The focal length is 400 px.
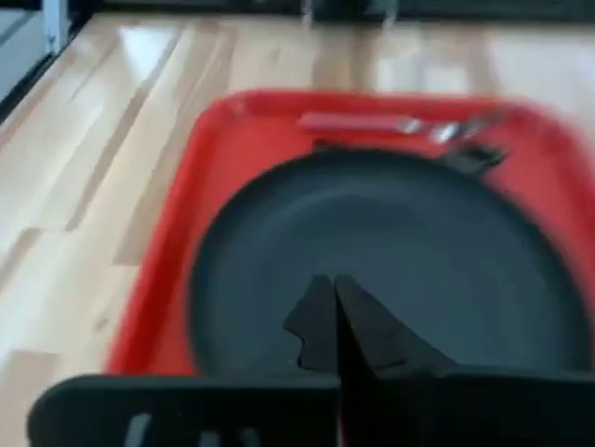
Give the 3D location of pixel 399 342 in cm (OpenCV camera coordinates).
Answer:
(1.7, 2.0, 6.8)

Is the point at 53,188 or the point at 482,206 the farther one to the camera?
the point at 53,188

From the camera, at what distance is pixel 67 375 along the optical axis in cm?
25.3

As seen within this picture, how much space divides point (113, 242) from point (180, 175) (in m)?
0.076

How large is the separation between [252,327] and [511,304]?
0.171m

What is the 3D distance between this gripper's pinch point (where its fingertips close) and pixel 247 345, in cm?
15.4

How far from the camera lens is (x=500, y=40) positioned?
1.654 feet

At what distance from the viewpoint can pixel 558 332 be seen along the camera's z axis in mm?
253

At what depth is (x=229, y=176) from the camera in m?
0.362

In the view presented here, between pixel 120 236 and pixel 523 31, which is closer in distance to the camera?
pixel 120 236

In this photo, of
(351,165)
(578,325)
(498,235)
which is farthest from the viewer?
(351,165)

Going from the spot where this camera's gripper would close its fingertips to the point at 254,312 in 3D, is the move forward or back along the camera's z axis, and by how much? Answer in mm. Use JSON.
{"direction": "forward", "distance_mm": 155}

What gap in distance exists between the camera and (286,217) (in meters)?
0.305

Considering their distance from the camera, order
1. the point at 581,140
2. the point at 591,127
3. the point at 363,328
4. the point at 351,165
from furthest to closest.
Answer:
1. the point at 591,127
2. the point at 581,140
3. the point at 351,165
4. the point at 363,328

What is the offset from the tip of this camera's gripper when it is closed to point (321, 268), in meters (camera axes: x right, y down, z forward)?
(0.010, 0.013, 0.181)

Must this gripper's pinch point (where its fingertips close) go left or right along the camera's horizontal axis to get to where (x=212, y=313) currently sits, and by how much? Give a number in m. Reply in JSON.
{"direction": "left", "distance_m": 0.061}

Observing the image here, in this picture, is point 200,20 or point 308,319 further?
point 200,20

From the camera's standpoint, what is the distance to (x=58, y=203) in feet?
1.130

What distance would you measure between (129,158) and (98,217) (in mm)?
73

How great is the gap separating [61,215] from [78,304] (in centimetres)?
9.4

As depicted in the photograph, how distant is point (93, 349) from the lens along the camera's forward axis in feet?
0.864

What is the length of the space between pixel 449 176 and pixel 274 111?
188 mm

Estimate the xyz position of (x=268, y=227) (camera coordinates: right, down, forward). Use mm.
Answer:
(-22, 3, 298)

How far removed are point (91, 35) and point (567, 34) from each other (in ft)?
2.009

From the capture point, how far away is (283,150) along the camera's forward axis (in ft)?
1.253

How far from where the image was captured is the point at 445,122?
1.330 ft

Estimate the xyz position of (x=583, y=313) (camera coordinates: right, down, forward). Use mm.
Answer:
(178, 56, 254)
